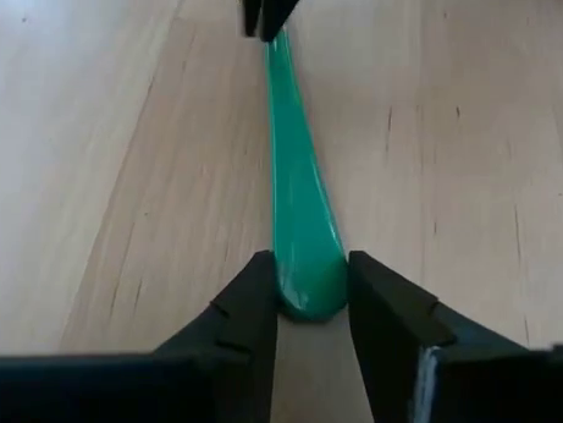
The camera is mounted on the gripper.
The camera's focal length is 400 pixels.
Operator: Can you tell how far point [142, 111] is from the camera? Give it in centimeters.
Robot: Point [142, 111] sits about 10.8 cm away.
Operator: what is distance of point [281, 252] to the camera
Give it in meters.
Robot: It's roughly 0.098 m from the lens.
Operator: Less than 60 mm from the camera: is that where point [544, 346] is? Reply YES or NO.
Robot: NO
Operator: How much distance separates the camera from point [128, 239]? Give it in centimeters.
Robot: It's 9.6 cm away.
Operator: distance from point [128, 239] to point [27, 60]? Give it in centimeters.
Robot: 6.4 cm or so.
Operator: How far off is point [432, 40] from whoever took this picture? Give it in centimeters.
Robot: Roughly 12.5 cm from the viewpoint.
